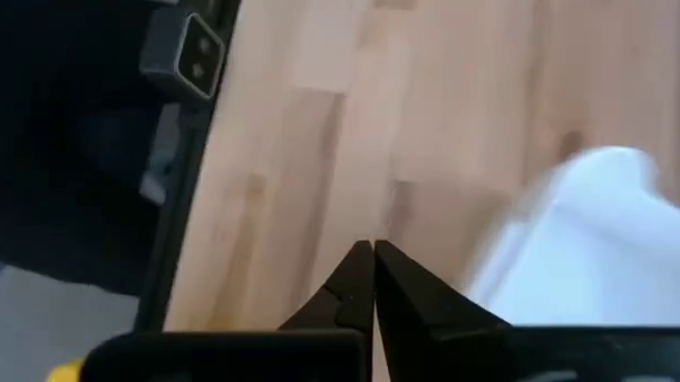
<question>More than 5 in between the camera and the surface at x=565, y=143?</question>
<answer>yes</answer>
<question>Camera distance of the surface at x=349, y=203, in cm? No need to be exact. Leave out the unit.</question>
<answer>25</answer>
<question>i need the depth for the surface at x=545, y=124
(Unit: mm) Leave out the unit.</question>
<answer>244</answer>
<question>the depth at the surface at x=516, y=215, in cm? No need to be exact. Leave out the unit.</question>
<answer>24</answer>
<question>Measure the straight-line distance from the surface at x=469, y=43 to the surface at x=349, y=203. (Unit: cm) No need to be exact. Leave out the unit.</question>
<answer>14</answer>
